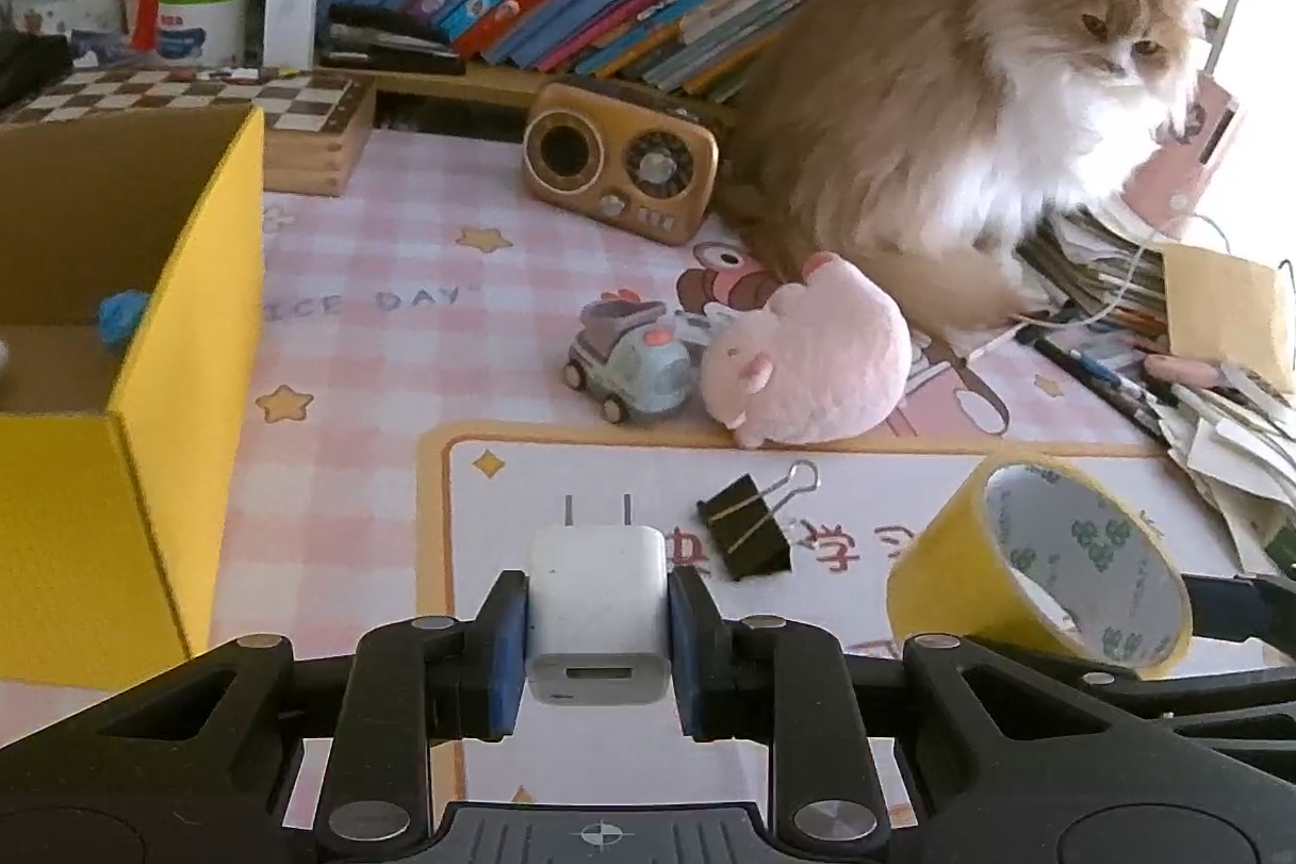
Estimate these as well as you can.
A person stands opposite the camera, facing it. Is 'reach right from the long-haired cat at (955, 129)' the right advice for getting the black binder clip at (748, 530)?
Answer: Yes
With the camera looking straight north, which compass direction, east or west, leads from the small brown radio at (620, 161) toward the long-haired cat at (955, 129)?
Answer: East
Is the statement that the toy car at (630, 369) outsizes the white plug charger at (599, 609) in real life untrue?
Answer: No
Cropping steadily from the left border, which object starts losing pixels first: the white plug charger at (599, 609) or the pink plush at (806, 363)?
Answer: The white plug charger
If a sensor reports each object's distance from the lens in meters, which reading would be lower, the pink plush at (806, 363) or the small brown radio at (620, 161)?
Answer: The pink plush
